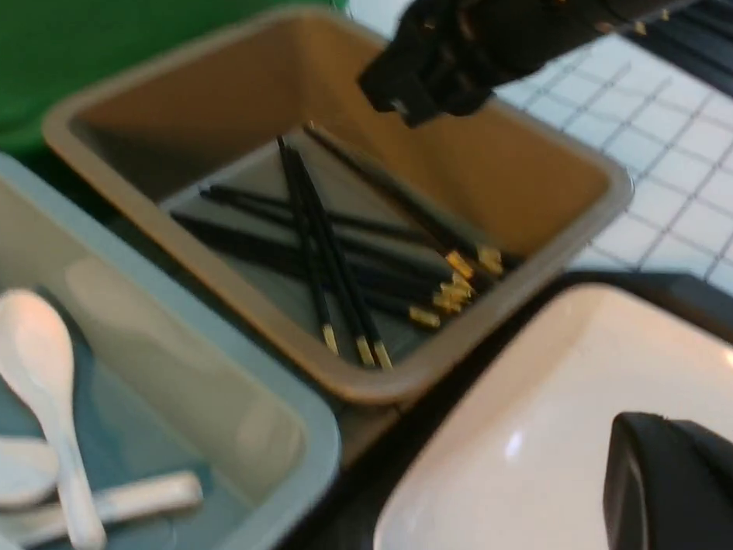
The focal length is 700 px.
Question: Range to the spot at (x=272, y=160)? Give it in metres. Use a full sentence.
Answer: The range from the camera to the spot at (x=272, y=160) is 0.539 m.

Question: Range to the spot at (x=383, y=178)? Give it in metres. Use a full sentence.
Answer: The range from the camera to the spot at (x=383, y=178) is 0.523 m.

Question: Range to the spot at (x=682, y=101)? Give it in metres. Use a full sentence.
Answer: The range from the camera to the spot at (x=682, y=101) is 0.592 m.

